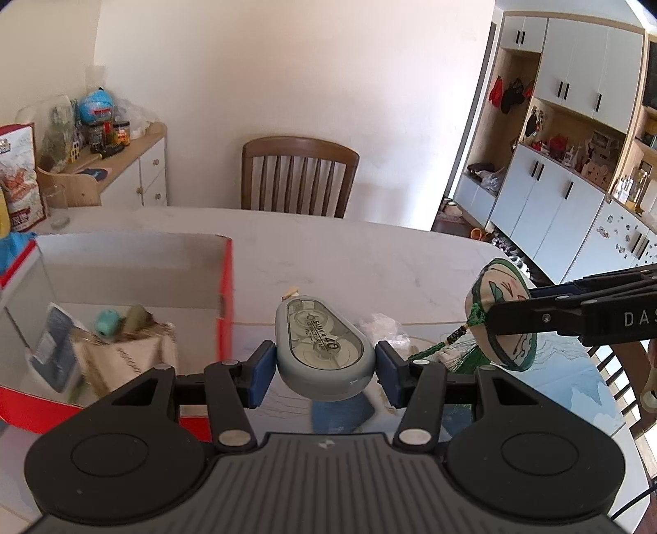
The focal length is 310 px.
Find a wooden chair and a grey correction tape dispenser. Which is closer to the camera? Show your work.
Wooden chair: at (299, 146), depth ≈ 107.9 cm
Grey correction tape dispenser: at (324, 349), depth ≈ 13.6 cm
Depths: 13.6 < 107.9
Closer to the camera: grey correction tape dispenser
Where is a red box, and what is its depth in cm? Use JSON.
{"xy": [224, 287], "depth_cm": 26.0}
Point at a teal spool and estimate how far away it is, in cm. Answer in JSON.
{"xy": [108, 322], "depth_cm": 29.5}
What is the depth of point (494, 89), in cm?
230.5
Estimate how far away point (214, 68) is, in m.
0.89
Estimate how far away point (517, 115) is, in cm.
231.2
